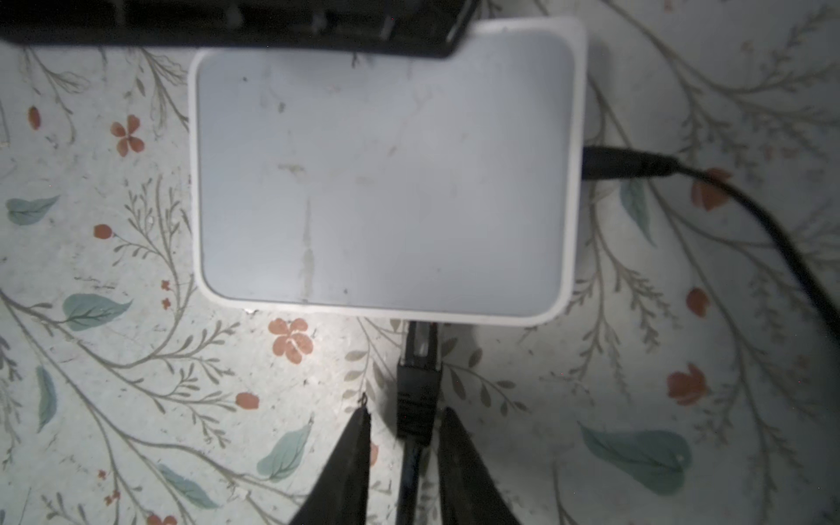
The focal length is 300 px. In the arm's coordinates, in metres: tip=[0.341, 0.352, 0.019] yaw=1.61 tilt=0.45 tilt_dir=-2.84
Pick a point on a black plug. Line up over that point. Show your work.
Black plug: at (418, 386)
Spot straight below the gripper: (401, 424)
Error right in the image ~ 0.006 m
Error up in the image ~ 0.014 m
Image right, in the arm's axes = (cos(yaw), sin(yaw)) = (cos(1.61), sin(1.61)) = (-0.039, 0.999)
Image up, in the arm's axes = (-sin(yaw), cos(yaw)) = (-0.999, -0.039)
Move = error right * image right + error up * image up = 0.006 * (-0.039, 0.999) + 0.014 * (-0.999, -0.039) = (-0.014, 0.005) m
New position = tip + move = (0.341, 0.352) + (-0.014, 0.005) = (0.327, 0.357) m
Distance to move = sqrt((-0.014)**2 + 0.005**2) = 0.015 m
Lined up before the move (within 0.02 m)? 0.015 < 0.02, so yes
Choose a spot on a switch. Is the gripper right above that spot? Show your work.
Switch: at (386, 181)
Spot straight below the gripper: (401, 424)
Error right in the image ~ -0.001 m
Error up in the image ~ 0.069 m
Image right, in the arm's axes = (cos(yaw), sin(yaw)) = (cos(1.61), sin(1.61)) = (-0.039, 0.999)
Image up, in the arm's axes = (-sin(yaw), cos(yaw)) = (-0.999, -0.039)
Move = error right * image right + error up * image up = -0.001 * (-0.039, 0.999) + 0.069 * (-0.999, -0.039) = (-0.069, -0.004) m
New position = tip + move = (0.341, 0.352) + (-0.069, -0.004) = (0.272, 0.348) m
Distance to move = sqrt((-0.069)**2 + (-0.004)**2) = 0.069 m
Lined up (within 0.02 m)? 0.069 >= 0.02, so no
